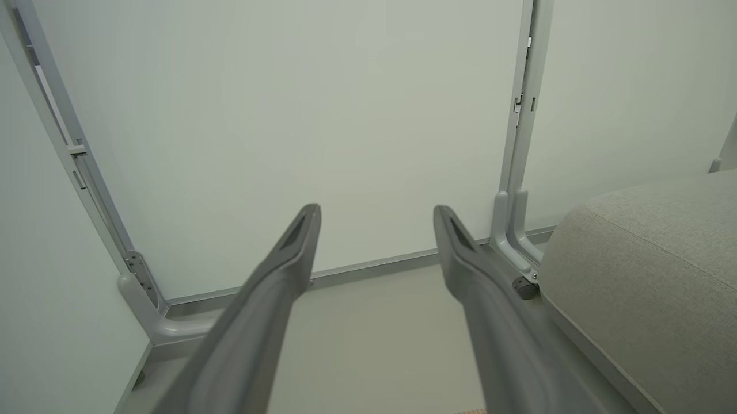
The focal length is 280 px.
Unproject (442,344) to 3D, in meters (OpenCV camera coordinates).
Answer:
(0.164, 0.322, 0.626)

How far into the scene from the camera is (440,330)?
25.84 inches

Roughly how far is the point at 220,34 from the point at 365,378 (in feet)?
2.315

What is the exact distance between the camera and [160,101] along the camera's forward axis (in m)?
0.510

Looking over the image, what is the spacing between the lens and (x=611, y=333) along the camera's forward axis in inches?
17.66

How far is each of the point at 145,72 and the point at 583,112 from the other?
100.2 centimetres

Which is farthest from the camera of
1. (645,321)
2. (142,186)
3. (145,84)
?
(142,186)

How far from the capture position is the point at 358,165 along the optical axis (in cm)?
66.0

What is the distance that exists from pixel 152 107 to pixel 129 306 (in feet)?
1.242

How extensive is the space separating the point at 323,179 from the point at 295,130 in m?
0.125

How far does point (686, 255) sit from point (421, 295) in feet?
1.705

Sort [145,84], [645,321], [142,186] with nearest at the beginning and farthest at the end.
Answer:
1. [645,321]
2. [145,84]
3. [142,186]

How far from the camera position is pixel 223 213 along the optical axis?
627mm

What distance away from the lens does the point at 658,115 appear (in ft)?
2.637

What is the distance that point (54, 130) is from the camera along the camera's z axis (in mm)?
404

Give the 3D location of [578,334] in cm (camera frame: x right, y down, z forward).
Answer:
(39.8, 25.6, 52.3)

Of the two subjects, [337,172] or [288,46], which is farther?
[337,172]

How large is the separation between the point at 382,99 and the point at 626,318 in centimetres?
57.7

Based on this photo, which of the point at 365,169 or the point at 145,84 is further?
the point at 365,169

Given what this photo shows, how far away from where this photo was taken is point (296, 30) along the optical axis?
0.519 meters

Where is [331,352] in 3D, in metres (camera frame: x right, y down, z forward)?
(-0.081, 0.337, 0.618)

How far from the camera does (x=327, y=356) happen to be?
24.07 inches

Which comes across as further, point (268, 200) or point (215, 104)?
point (268, 200)
